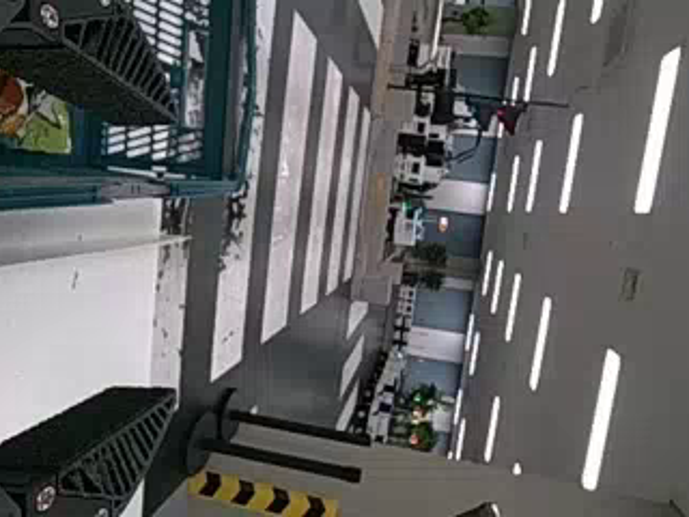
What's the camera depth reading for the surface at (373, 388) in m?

10.01 m

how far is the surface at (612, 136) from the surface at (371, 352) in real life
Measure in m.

7.34 m

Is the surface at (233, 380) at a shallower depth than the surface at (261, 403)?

Yes

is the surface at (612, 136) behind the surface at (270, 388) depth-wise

Yes

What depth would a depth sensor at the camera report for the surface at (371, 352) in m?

10.80 m

